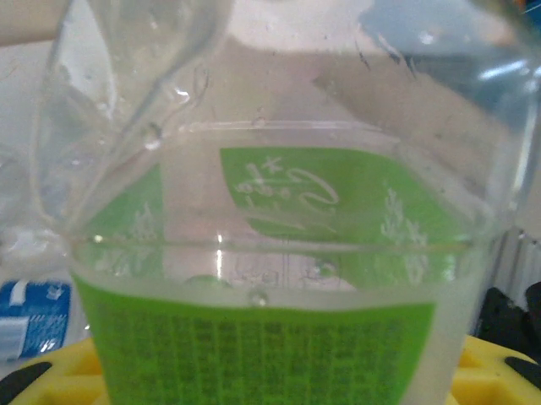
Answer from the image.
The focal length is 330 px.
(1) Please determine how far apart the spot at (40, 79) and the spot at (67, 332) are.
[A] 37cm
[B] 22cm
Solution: [A] 37cm
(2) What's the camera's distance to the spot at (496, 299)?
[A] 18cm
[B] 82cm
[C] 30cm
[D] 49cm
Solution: [D] 49cm
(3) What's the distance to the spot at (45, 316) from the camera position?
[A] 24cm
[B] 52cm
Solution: [A] 24cm
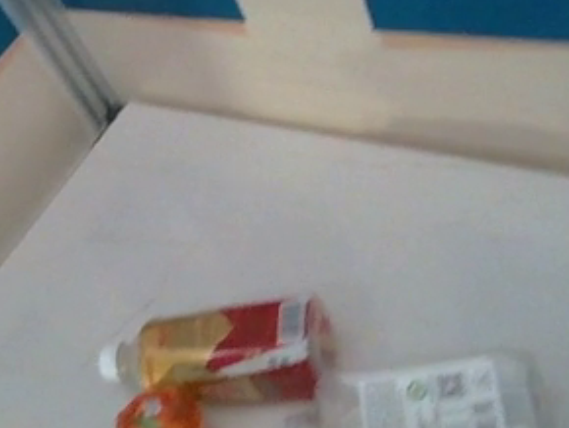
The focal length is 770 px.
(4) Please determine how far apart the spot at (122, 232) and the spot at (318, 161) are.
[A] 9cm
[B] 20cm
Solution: [B] 20cm
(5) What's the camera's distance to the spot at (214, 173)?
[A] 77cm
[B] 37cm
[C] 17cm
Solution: [A] 77cm
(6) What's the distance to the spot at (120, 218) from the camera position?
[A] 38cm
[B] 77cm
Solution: [B] 77cm
